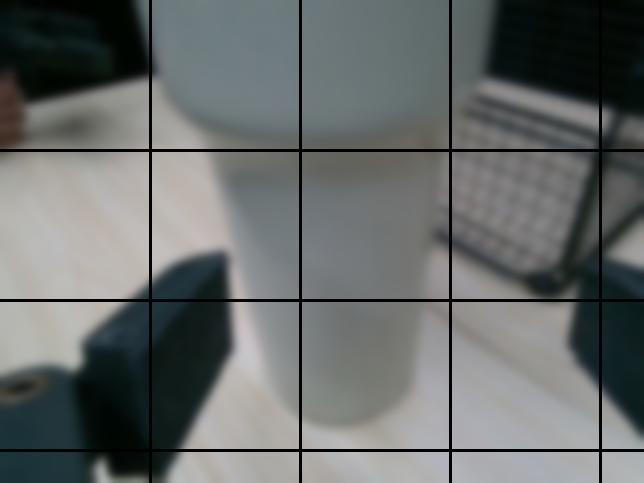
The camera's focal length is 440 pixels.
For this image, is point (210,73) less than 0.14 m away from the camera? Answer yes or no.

yes

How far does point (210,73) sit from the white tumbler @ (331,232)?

The distance is about 0.054 m.

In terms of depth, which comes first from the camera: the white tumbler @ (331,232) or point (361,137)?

It's point (361,137).

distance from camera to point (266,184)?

The camera is 0.127 m from point (266,184).

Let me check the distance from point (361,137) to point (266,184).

roughly 0.032 m

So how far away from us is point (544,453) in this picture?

0.180 m, roughly.

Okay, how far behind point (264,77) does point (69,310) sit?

Looks like 0.163 m.

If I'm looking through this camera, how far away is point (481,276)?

Somewhere near 0.270 m.

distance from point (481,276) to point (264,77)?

Approximately 0.211 m.

